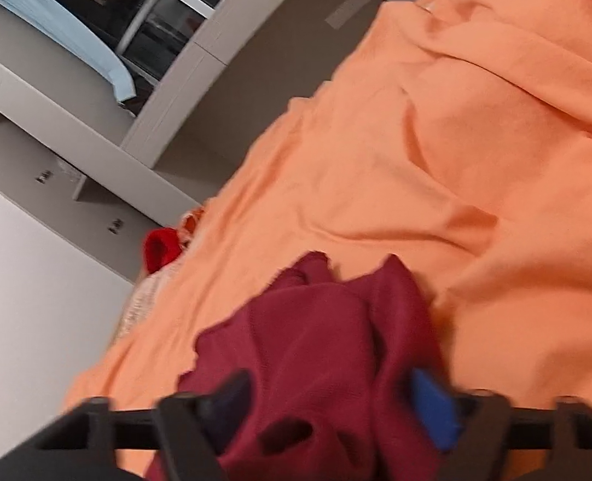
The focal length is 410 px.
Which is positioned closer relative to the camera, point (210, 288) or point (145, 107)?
point (210, 288)

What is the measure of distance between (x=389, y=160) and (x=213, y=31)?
1.604m

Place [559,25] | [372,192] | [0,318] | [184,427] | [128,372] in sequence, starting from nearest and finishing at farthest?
[184,427] < [559,25] < [372,192] < [128,372] < [0,318]

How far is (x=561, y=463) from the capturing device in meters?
0.053

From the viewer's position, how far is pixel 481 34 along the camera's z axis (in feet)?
0.822

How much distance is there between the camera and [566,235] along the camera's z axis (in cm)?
13.2

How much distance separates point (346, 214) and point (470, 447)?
26.5 cm

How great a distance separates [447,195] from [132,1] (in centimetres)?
260.0

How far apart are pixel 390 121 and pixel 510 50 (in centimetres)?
11.9

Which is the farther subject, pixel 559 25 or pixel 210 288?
pixel 210 288

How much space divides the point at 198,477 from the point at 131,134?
6.918 ft

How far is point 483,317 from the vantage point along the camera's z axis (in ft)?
0.523

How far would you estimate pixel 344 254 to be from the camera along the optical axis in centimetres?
29.7

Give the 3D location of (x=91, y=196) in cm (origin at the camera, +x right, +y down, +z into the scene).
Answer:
(-127.4, -29.9, 231.3)

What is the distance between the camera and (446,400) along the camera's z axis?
94 millimetres

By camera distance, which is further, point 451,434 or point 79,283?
point 79,283

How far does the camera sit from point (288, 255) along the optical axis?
1.266ft

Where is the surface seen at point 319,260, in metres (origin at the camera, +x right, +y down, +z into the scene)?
(0.017, 0.014, 0.291)

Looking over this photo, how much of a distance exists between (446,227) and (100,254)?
7.501 feet

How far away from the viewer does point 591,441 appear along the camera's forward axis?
63 mm

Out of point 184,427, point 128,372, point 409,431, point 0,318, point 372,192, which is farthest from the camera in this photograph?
point 0,318

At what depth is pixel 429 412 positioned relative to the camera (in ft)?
0.337
